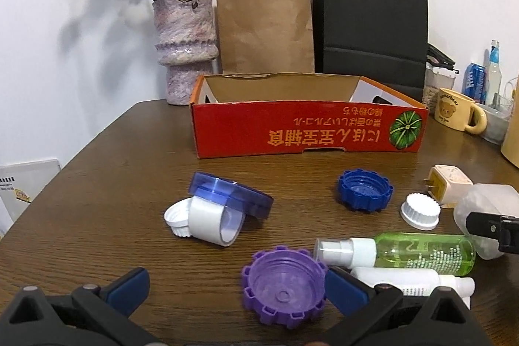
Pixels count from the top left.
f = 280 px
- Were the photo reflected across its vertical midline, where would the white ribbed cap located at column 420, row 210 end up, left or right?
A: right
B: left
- B
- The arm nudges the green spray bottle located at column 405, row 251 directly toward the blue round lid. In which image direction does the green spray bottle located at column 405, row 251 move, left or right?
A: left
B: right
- A
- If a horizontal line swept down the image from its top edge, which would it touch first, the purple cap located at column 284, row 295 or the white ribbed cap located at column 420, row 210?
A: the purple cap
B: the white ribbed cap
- B
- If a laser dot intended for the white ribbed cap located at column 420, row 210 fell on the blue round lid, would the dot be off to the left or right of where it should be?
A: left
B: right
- A
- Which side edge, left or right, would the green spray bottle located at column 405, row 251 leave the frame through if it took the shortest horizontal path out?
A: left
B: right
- B
